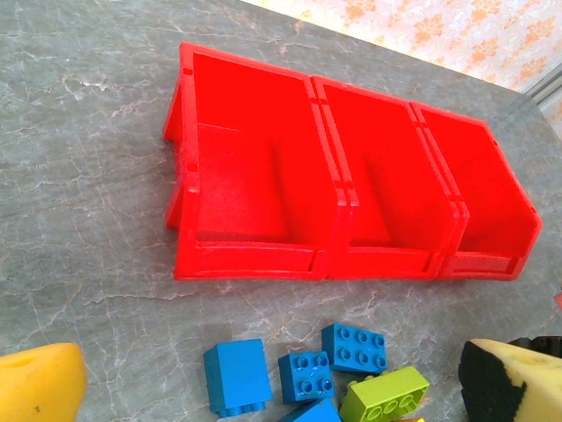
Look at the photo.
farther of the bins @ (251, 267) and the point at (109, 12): The point at (109, 12).
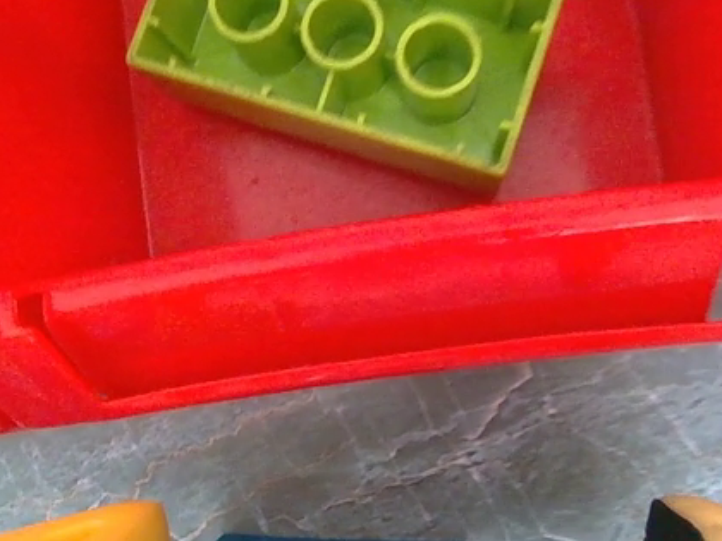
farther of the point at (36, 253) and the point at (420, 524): The point at (420, 524).
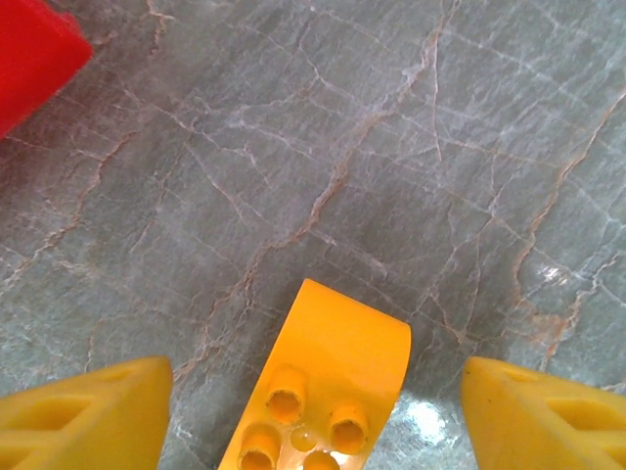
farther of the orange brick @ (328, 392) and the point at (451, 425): The point at (451, 425).
